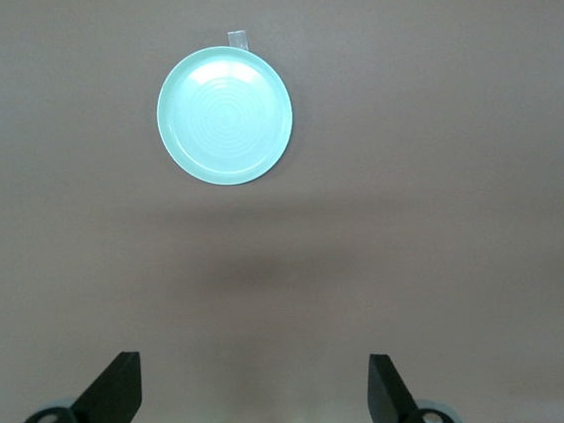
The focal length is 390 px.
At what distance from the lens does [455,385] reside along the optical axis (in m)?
0.655

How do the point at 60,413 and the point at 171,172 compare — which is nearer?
the point at 60,413

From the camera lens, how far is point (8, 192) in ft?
1.860

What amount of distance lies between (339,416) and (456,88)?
1.853 ft

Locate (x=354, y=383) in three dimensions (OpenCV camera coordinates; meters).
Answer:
(0.124, 0.293, 0.652)

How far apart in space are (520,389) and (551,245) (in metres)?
0.262

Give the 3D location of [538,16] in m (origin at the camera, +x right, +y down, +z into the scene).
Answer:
(0.345, -0.262, 0.521)

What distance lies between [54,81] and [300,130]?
0.349 metres

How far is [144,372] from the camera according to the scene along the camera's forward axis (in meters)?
0.642

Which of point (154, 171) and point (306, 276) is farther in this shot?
point (306, 276)

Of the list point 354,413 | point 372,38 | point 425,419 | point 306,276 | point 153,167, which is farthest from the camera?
point 354,413

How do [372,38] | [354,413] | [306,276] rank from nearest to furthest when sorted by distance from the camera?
[372,38], [306,276], [354,413]

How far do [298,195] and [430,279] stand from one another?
0.250 m

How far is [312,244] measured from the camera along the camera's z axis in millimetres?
593

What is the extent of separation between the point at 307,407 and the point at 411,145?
1.542 ft

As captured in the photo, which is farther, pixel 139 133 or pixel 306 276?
pixel 306 276

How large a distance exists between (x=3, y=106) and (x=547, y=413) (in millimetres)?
1004

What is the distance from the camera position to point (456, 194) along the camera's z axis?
0.577 m

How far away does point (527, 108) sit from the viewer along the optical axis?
548mm

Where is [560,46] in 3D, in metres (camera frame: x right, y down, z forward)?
(0.381, -0.226, 0.530)

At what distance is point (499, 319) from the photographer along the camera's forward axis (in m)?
0.627

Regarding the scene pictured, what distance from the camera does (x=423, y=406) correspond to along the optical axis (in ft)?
2.166

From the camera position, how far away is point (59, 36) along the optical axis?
519 mm
